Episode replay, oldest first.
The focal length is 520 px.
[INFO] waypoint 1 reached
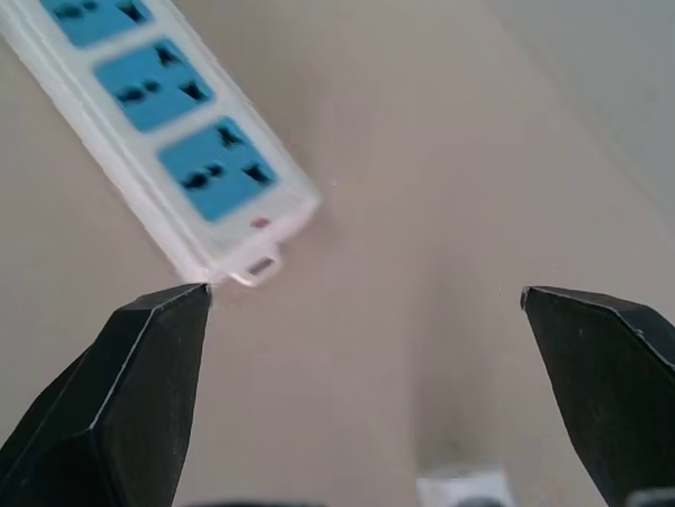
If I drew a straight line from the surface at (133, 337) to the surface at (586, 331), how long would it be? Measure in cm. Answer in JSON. {"value_cm": 6.9}
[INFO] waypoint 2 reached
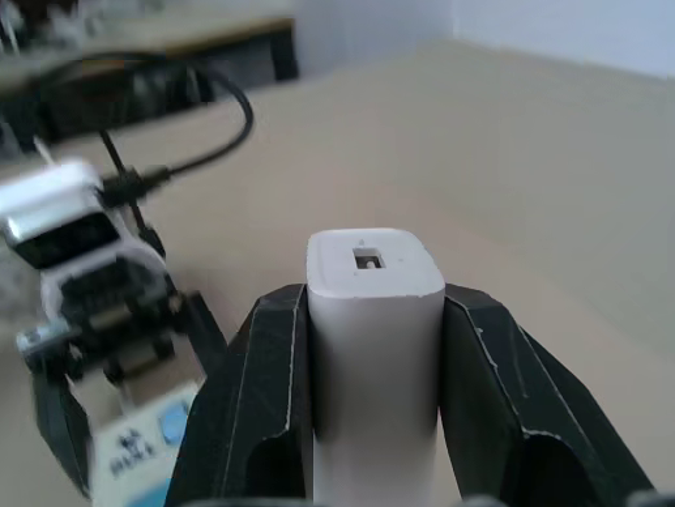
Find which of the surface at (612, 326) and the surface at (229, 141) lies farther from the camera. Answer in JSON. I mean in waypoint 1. {"value": "surface at (229, 141)"}
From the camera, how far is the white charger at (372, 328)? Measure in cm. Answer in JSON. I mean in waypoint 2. {"value_cm": 8.0}
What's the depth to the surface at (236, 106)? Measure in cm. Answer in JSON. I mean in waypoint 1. {"value_cm": 20.5}
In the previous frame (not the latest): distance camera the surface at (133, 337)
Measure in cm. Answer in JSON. {"value_cm": 7.0}
